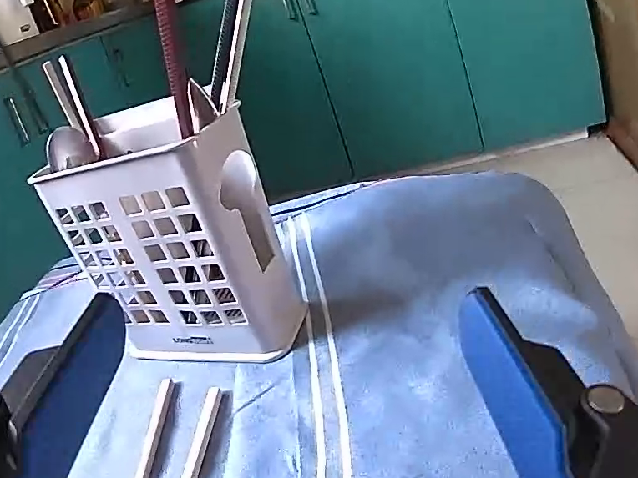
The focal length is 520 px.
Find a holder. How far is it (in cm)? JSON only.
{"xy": [169, 239], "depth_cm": 29.3}
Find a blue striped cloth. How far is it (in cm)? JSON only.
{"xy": [429, 289], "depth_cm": 32.4}
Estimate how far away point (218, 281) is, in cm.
29.7
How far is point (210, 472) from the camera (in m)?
0.24
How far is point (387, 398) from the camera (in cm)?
25.4
